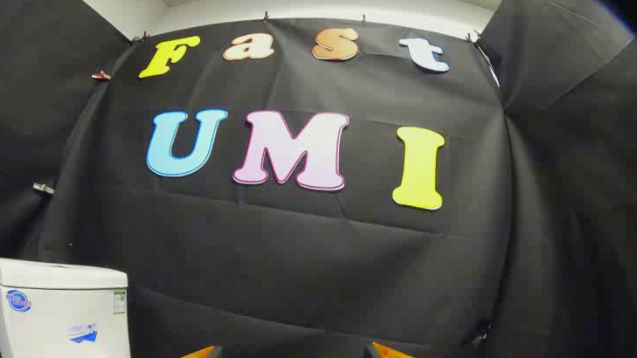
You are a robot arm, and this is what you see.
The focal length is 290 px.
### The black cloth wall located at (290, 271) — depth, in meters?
0.767 meters.

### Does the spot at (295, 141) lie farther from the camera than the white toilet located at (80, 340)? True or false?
True.

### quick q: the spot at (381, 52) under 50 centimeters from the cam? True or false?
False.

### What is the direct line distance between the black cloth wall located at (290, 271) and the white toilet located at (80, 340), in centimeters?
59.6 centimeters.

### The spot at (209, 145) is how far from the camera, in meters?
0.977 meters.

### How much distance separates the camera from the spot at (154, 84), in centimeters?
118.5 centimeters.

